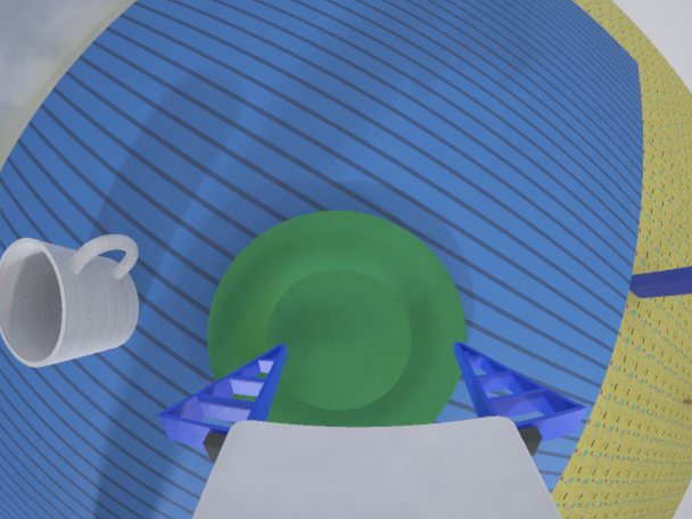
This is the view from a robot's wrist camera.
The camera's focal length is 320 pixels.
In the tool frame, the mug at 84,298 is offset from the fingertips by eighteen centimetres to the left, one centimetre up and one centimetre forward.
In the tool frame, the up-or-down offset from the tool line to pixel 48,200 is six centimetres up.
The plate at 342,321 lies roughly twelve centimetres from the fingertips.
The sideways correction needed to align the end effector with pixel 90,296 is eighteen centimetres to the left.
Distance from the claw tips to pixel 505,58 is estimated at forty centimetres.
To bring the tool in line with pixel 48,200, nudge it left.
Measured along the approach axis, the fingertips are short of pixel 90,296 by two centimetres.
